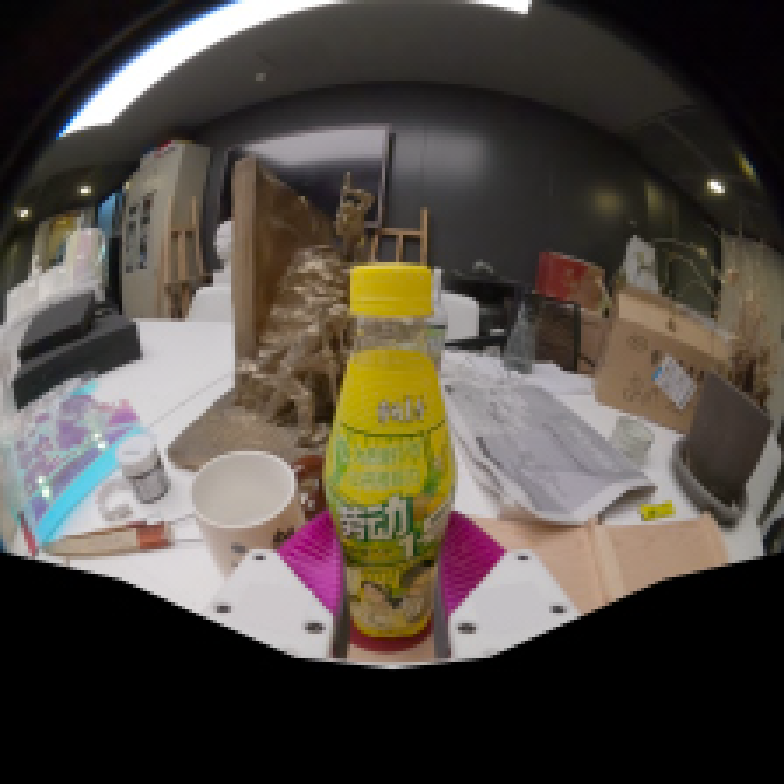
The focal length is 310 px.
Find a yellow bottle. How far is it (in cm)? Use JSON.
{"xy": [390, 460], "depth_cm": 10.3}
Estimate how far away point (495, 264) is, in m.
2.050
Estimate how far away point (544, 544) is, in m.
0.264
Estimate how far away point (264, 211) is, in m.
0.346
